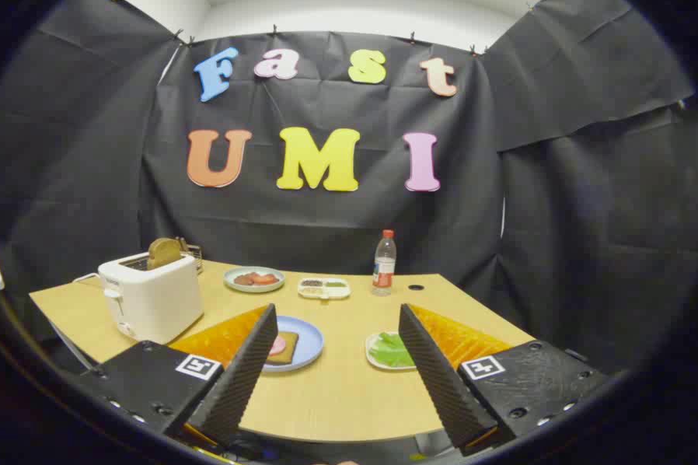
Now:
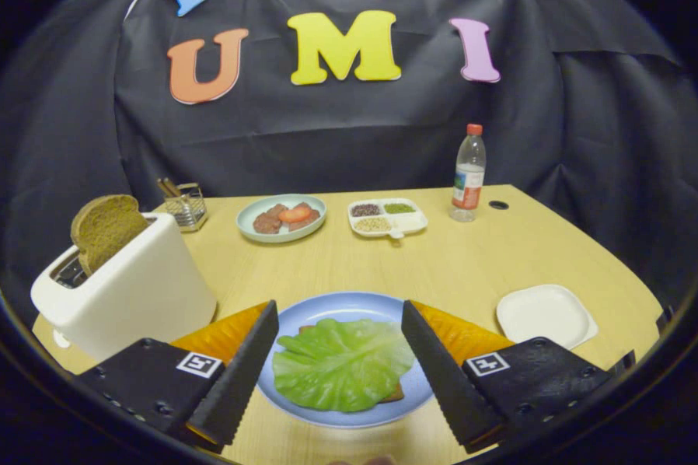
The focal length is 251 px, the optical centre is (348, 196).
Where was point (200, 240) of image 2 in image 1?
[194, 284]
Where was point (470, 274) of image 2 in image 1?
[362, 325]
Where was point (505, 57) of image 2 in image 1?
[449, 164]
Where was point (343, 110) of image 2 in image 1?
[311, 212]
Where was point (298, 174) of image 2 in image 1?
[272, 255]
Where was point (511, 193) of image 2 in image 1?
[434, 280]
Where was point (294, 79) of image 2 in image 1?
[279, 184]
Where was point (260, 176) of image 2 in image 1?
[243, 251]
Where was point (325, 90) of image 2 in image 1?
[300, 195]
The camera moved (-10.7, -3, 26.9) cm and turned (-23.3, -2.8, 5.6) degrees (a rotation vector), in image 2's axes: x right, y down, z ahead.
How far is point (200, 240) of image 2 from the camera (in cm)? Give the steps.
Match in image 1: (194, 284)
Lens distortion: too large to triangulate
Estimated depth ~ 47.3 cm
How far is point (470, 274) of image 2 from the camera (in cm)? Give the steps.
Match in image 1: (362, 325)
Lens distortion: too large to triangulate
Estimated depth ~ 34.3 cm
